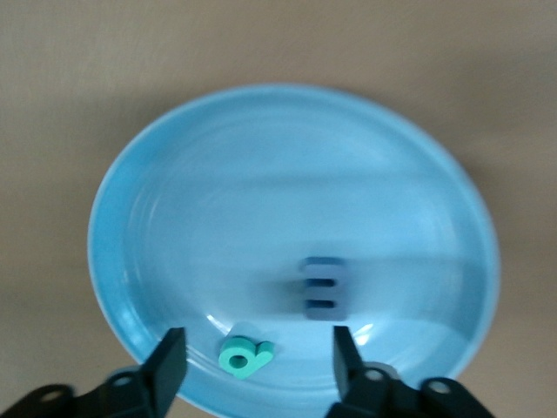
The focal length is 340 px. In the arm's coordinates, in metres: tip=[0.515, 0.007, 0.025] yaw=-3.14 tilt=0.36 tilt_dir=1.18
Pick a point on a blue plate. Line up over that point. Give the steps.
Blue plate: pixel (252, 180)
Spot straight below the gripper: (270, 302)
Gap right in the image ≈ -0.007 m
Gap up in the image ≈ 0.071 m
Image right, in the arm's axes = (cos(yaw), sin(yaw)) = (cos(-3.14), sin(-3.14)) = (-1.000, -0.002)
Image up, in the arm's axes = (-sin(yaw), cos(yaw)) = (0.002, -1.000)
Move = gap right × image right + gap up × image up = -0.007 × (-1.000, -0.002) + 0.071 × (0.002, -1.000) = (0.007, -0.071) m
Goal = tip + move = (0.515, 0.007) + (0.007, -0.071) = (0.522, -0.064) m
Length of the move = √(0.007² + (-0.071)²) = 0.071 m
Lined up already (within 0.02 m)? 0.071 ≥ 0.02, so no
